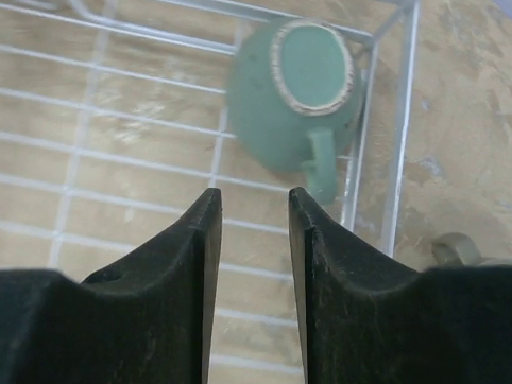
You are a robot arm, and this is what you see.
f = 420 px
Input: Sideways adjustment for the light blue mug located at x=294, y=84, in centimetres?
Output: right: 1.9 centimetres
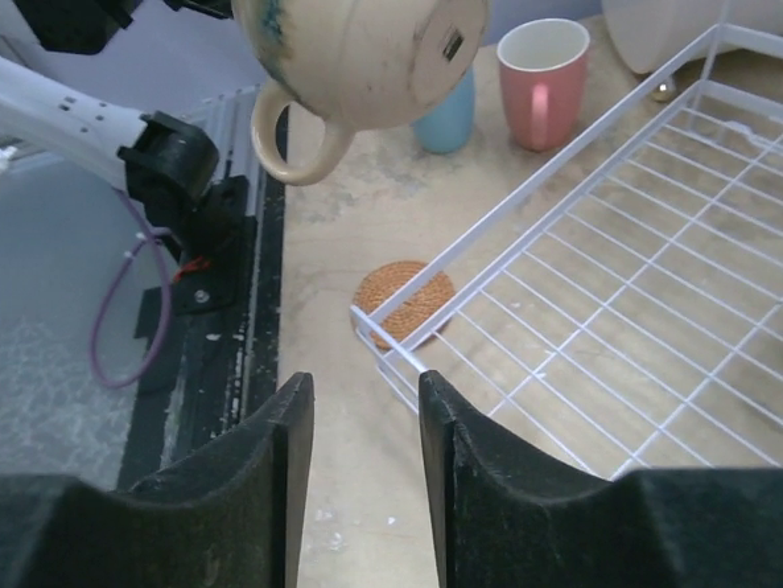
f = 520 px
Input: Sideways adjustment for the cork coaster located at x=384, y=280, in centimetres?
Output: right: 1.7 centimetres
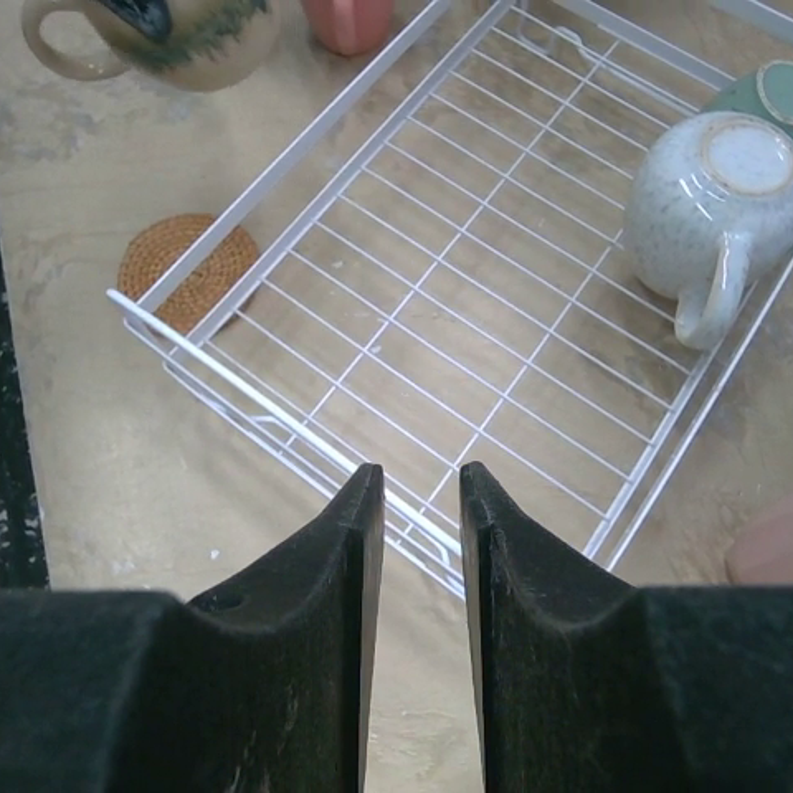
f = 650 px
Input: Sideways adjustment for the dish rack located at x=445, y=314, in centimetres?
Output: right: 1.5 centimetres
